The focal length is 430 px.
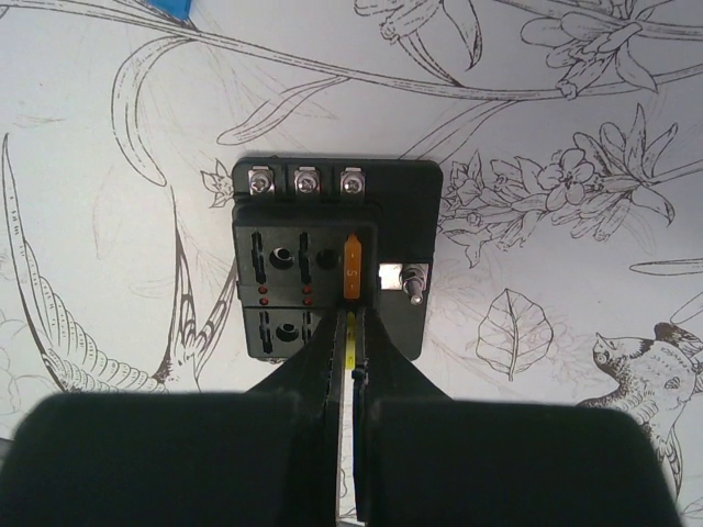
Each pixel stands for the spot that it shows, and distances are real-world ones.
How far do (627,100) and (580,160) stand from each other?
0.02 metres

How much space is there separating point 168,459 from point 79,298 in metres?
0.17

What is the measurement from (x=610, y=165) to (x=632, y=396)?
0.12 m

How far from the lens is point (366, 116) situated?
0.14m

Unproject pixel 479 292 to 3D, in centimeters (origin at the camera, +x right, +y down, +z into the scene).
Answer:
(5.0, 1.1, 17.4)

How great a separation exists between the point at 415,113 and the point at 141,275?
11.9 cm

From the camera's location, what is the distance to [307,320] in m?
0.16

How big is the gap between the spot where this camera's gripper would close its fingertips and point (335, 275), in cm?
1.5

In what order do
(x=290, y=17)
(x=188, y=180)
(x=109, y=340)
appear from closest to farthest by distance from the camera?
(x=290, y=17), (x=188, y=180), (x=109, y=340)

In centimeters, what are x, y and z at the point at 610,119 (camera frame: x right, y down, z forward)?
(8.4, -4.9, 14.1)

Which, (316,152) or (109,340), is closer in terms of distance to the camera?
(316,152)

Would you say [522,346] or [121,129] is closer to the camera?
[121,129]

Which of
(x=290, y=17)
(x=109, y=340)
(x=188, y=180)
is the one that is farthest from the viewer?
(x=109, y=340)

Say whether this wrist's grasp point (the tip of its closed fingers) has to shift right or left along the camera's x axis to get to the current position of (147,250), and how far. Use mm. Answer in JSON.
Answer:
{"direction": "left", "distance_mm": 72}

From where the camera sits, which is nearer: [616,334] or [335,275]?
[335,275]

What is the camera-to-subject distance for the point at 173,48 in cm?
12.8

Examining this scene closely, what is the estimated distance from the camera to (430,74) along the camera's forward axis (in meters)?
0.13

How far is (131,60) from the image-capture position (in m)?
0.13

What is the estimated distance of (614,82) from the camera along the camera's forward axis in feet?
0.45

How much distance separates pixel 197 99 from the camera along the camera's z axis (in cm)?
13.5

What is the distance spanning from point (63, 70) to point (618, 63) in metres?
0.17

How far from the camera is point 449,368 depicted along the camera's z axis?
0.635 ft

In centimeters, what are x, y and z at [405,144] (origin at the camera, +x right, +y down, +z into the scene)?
(1.7, -4.1, 14.4)

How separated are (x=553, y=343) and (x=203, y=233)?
0.15 metres

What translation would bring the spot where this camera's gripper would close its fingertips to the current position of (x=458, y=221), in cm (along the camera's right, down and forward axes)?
(4.4, -3.4, 0.9)

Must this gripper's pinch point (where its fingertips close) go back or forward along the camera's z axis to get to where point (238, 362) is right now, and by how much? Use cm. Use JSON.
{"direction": "forward", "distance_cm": 4.0}

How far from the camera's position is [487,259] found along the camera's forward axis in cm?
16.6
